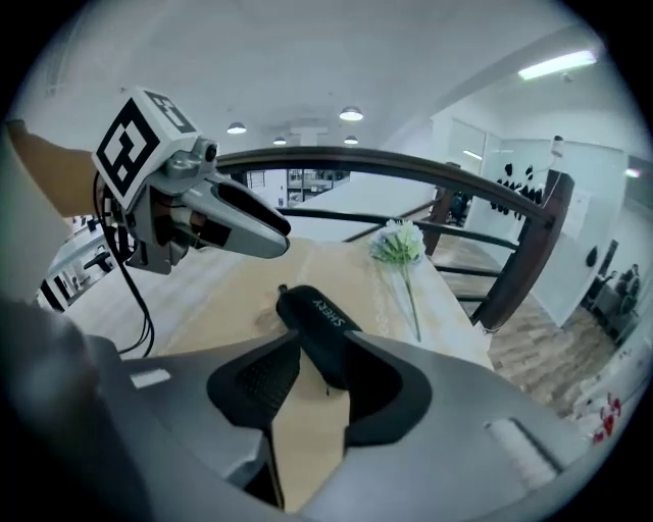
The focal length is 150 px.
In camera coordinates, the surface at (x=328, y=198) has a depth of 202.1cm.
Between the surface at (x=322, y=368) and the lettered case at pixel (x=316, y=317), the object deeper in the scene is the lettered case at pixel (x=316, y=317).
Of the surface at (x=351, y=207) and the surface at (x=215, y=281), the more distant from the viewpoint is the surface at (x=351, y=207).
The distance of the lettered case at pixel (x=316, y=317) from the surface at (x=188, y=321) is about 22.3cm.
